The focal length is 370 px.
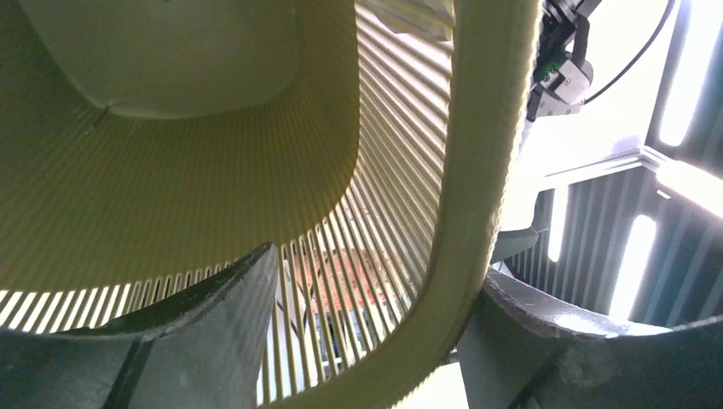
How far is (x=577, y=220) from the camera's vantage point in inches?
134.83

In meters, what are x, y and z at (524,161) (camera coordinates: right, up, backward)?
(0.204, 0.056, -0.460)

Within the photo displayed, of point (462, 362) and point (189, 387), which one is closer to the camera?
point (189, 387)

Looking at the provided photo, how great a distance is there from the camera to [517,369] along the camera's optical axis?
7.6 cm

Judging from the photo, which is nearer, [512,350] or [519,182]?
[512,350]

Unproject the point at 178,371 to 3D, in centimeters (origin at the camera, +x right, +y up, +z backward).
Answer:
(-3.5, -3.1, -6.8)

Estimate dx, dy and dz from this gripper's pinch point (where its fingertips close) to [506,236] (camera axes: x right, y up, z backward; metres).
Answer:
(0.196, -0.023, -0.345)

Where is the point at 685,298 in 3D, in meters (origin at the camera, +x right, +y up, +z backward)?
(2.093, -0.602, -2.359)

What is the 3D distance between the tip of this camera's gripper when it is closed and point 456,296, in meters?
0.06

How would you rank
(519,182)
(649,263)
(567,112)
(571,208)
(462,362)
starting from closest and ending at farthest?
(462,362) < (567,112) < (519,182) < (649,263) < (571,208)

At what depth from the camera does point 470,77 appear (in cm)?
7.5

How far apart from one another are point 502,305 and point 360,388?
0.05 metres

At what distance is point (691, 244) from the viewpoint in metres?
2.26

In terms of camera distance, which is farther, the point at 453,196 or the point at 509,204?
the point at 509,204

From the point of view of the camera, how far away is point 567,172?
91.5 centimetres

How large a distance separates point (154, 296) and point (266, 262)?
11.3 centimetres

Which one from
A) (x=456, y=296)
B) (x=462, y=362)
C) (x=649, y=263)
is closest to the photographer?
(x=456, y=296)

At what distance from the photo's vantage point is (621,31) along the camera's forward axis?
714 millimetres

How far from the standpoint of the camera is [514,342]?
0.08 metres

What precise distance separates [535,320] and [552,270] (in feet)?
14.53

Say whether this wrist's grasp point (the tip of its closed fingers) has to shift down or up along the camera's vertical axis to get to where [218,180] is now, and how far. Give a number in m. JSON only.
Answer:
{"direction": "up", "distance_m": 0.034}

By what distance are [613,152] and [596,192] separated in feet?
8.60

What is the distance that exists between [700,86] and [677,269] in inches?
47.50

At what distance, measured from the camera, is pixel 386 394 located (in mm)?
103

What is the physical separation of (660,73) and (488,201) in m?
0.99

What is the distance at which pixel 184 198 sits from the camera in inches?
9.01

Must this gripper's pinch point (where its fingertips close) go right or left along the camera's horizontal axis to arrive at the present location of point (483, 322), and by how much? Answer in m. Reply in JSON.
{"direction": "right", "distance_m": 0.034}
